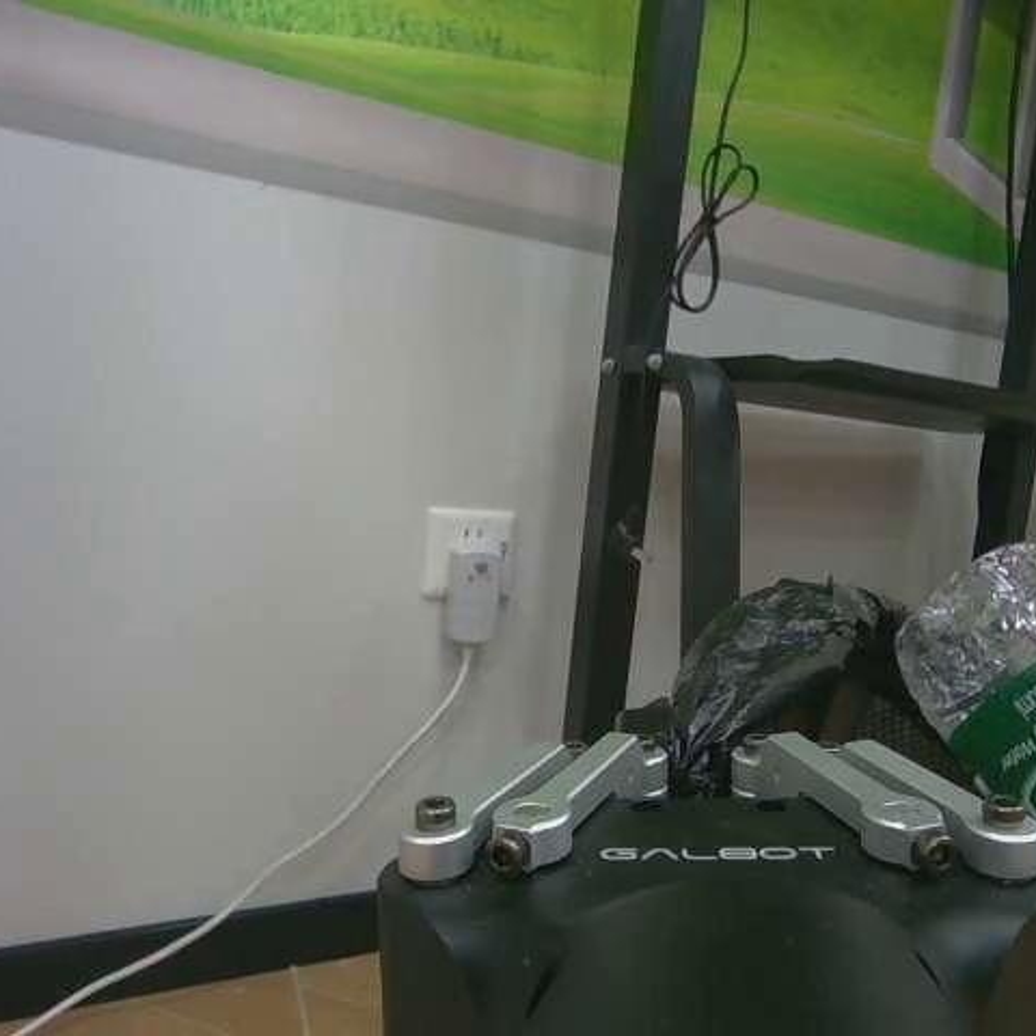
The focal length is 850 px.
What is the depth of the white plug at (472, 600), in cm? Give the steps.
Physical size ≈ 9.9 cm
Opposite edges: (470, 644), (476, 539)
Size in the image = √((476 − 470)² + (644 − 539)²) = 105 px
Distance from the camera = focal length × physical size / size in the image = 850 × 9.9 / 105 = 80.1 cm
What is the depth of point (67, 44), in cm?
61.3
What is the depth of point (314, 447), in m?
0.735
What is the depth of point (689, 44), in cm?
68.5
